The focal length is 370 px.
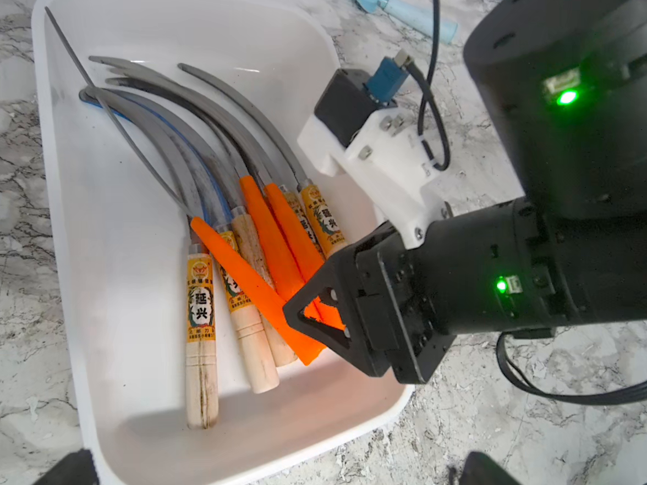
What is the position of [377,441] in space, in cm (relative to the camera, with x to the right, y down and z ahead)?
(4.9, 17.9, 35.9)

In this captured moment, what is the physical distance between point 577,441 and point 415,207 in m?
0.472

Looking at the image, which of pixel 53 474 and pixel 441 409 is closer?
pixel 53 474

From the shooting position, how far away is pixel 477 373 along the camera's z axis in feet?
1.463

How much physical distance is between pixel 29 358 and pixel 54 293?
0.046 m

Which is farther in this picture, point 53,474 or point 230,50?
point 230,50

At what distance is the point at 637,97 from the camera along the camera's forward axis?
0.336 feet

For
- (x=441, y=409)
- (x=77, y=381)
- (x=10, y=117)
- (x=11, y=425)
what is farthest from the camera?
(x=441, y=409)

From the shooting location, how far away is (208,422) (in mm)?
265

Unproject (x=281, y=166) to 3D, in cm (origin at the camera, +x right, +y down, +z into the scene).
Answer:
(-4.5, -7.3, 38.6)

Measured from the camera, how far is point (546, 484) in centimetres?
45.1

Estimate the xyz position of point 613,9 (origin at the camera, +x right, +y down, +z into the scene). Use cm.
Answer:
(6.3, -4.9, 9.6)

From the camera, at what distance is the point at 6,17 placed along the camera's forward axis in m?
0.286

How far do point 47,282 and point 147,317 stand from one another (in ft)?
0.253

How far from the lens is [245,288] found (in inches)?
11.48

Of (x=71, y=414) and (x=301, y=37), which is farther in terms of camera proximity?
(x=301, y=37)

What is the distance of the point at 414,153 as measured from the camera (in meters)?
0.194

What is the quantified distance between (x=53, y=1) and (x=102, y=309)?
211 mm

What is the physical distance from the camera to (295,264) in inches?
12.95

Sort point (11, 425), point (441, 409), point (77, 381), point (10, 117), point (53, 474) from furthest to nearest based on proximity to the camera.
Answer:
1. point (441, 409)
2. point (10, 117)
3. point (11, 425)
4. point (77, 381)
5. point (53, 474)

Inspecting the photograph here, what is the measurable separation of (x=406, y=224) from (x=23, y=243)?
0.273m

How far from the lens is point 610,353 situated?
579 millimetres

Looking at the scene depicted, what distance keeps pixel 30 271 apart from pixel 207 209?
0.473 feet
